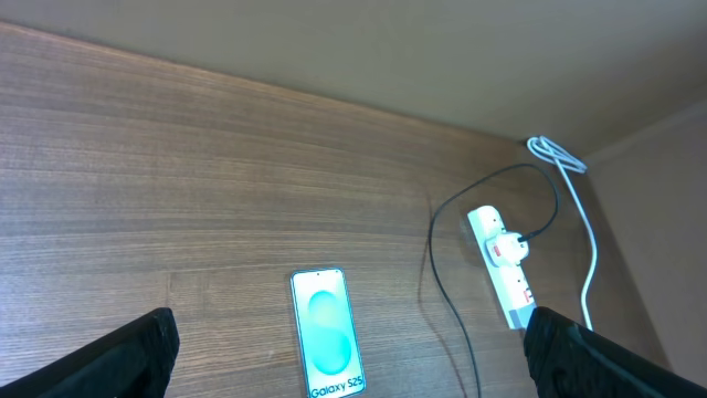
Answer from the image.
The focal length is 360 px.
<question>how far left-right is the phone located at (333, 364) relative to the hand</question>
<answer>Roughly 24 millimetres to the left for the phone located at (333, 364).</answer>
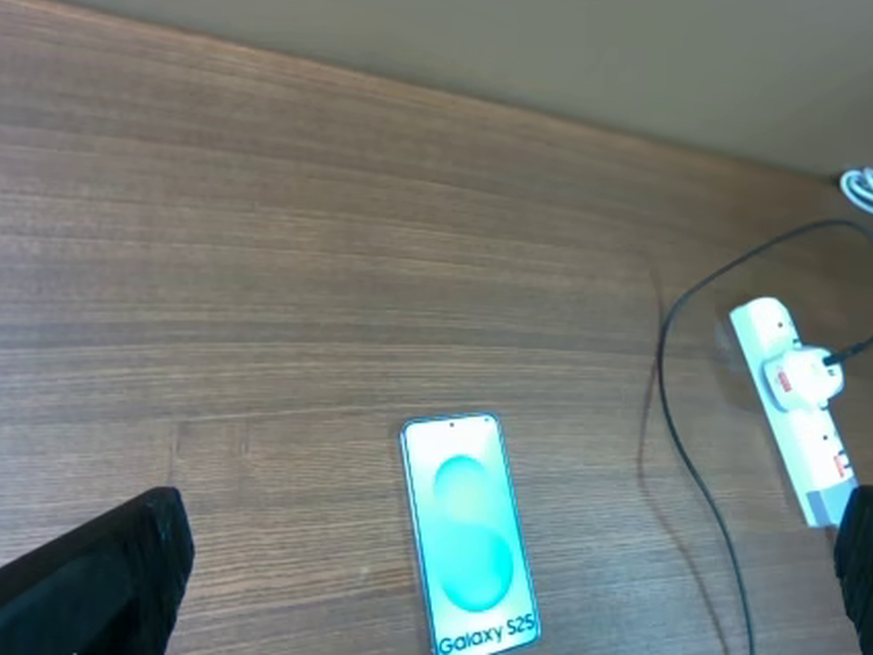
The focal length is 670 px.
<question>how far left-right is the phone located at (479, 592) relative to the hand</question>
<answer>Roughly 24 millimetres to the left for the phone located at (479, 592).</answer>
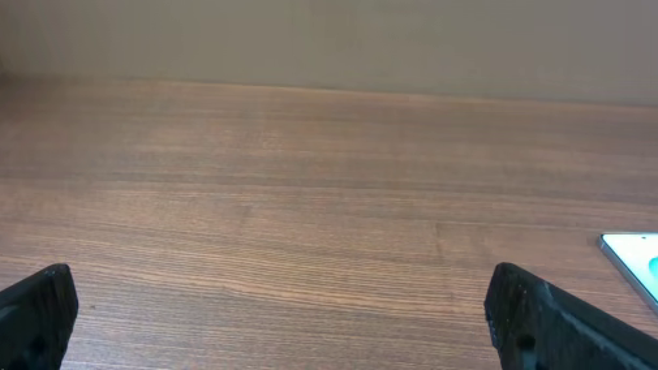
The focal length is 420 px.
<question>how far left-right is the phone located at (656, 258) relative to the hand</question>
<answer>Roughly 289 millimetres to the right for the phone located at (656, 258).</answer>
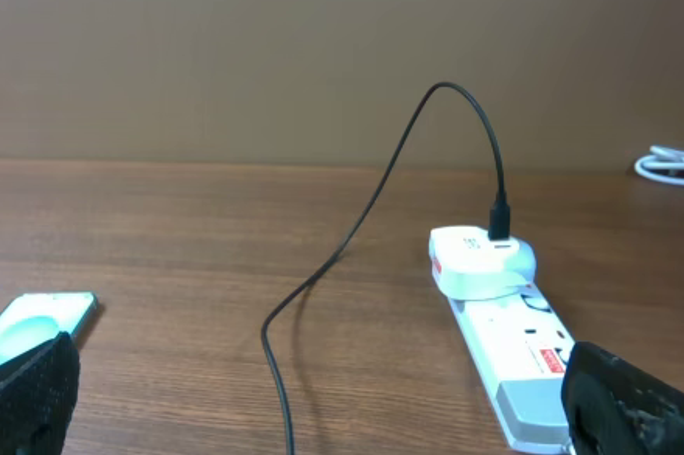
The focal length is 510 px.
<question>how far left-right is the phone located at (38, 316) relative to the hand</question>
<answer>Roughly 216 millimetres to the left for the phone located at (38, 316).</answer>
